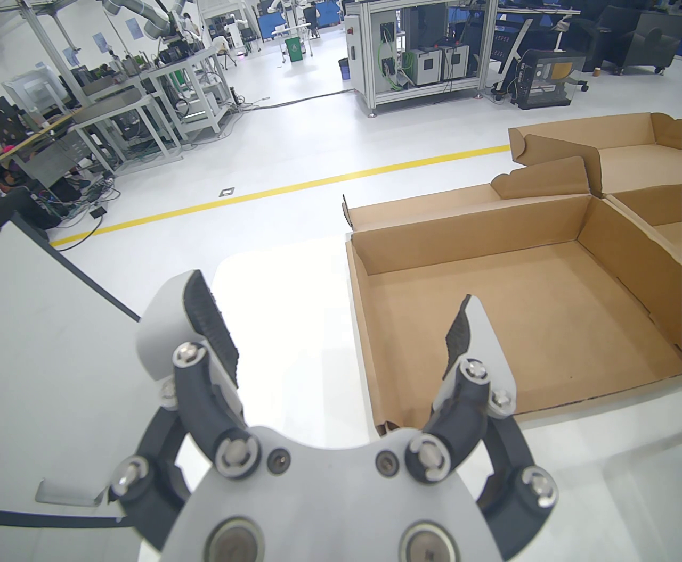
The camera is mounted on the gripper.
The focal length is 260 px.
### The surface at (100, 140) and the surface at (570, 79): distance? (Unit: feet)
17.5ft.

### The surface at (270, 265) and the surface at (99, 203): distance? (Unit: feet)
10.9ft.

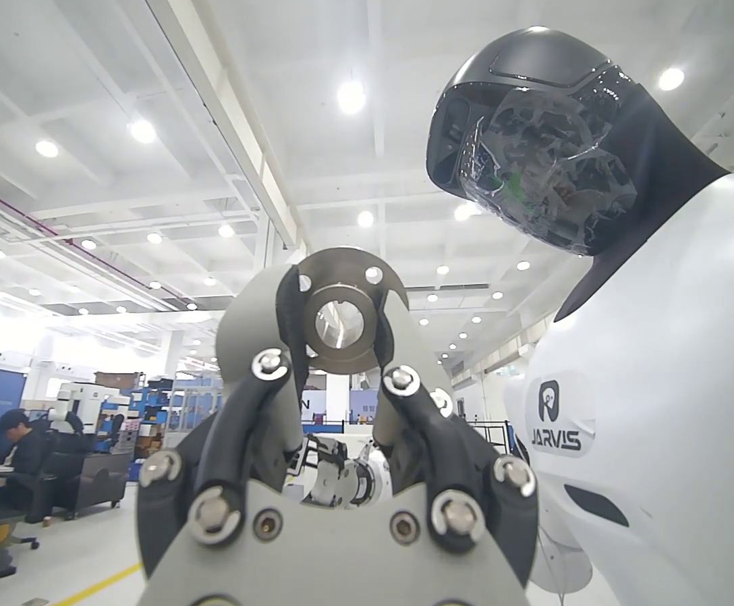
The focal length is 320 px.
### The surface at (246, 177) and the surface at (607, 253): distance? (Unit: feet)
13.1ft.

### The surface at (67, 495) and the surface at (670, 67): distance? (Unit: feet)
25.3ft.

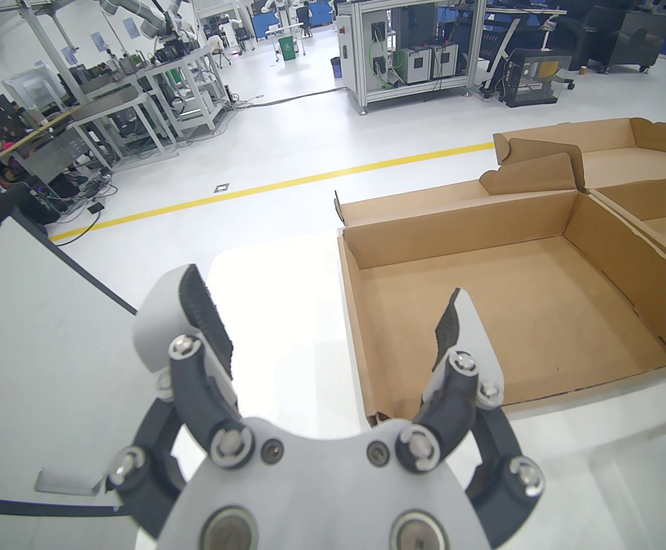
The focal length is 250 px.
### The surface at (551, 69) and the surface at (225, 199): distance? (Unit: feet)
10.5ft.

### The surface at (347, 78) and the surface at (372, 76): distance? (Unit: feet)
1.2ft.

